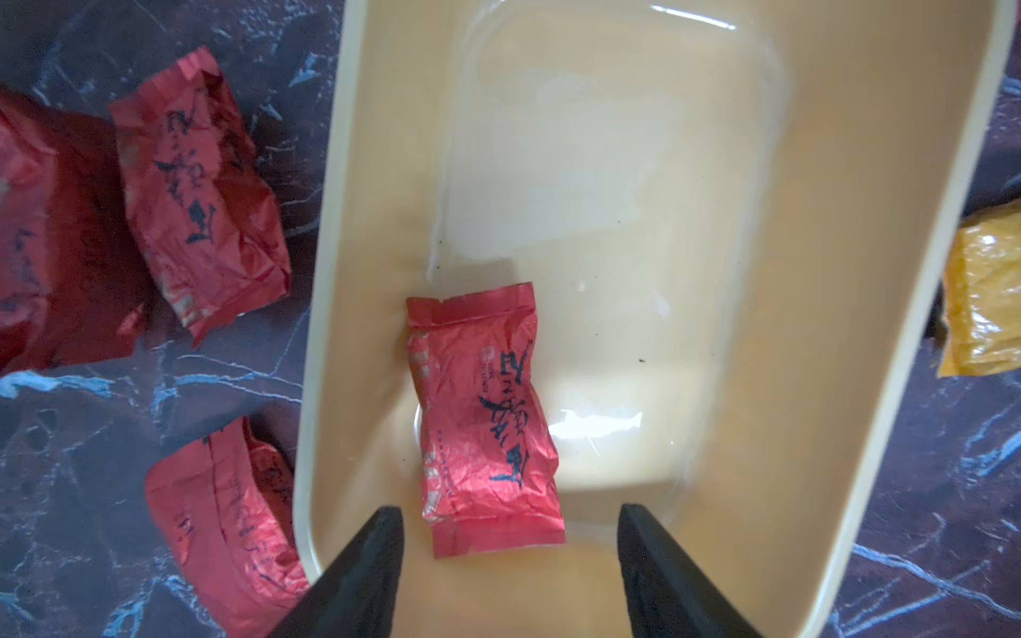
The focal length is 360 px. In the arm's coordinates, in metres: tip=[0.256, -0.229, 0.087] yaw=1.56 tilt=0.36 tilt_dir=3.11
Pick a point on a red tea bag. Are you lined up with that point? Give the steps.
Red tea bag: pixel (491, 503)
Spot straight below the gripper: (508, 450)
Gap right in the image ≈ -0.007 m
Gap up in the image ≈ -0.020 m
Image right, in the arm's axes = (cos(yaw), sin(yaw)) = (cos(1.56), sin(1.56)) = (0.011, 1.000)
Image up, in the arm's axes = (-sin(yaw), cos(yaw)) = (-1.000, 0.011)
Move = gap right × image right + gap up × image up = -0.007 × (0.011, 1.000) + (-0.020) × (-1.000, 0.011) = (0.020, -0.007) m
New position = tip + move = (0.256, -0.229) + (0.020, -0.007) = (0.276, -0.236) m
Length of the move = √(0.020² + (-0.007)²) = 0.021 m
Lined up (within 0.02 m)? 0.021 ≥ 0.02, so no
